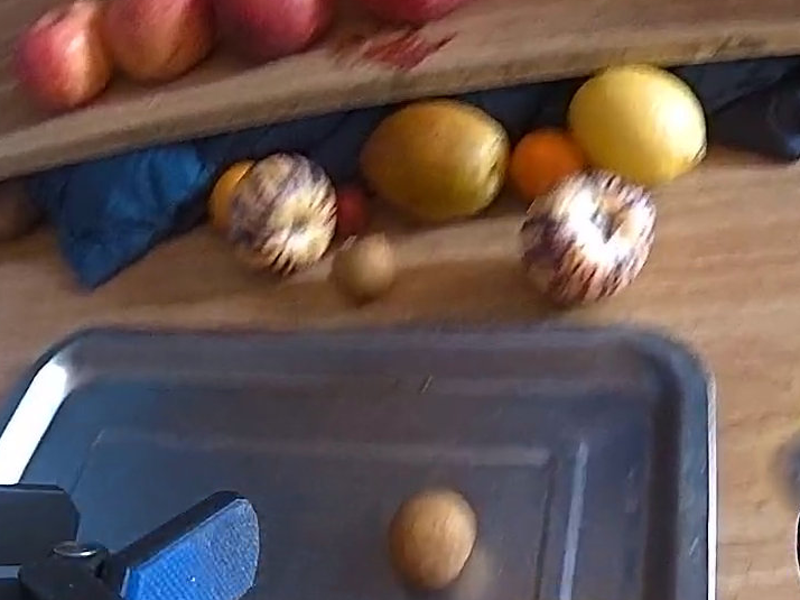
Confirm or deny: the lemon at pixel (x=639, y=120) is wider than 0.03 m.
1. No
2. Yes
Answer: 2
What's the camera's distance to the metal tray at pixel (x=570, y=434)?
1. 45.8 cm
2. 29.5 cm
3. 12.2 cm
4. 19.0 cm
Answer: 2
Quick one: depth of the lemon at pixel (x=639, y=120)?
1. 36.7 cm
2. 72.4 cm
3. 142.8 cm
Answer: 1
